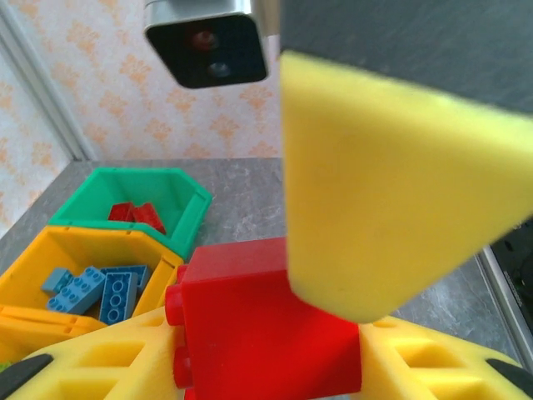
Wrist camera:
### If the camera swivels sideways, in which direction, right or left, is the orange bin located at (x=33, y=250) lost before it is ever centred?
Right

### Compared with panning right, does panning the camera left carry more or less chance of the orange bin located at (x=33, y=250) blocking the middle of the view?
More

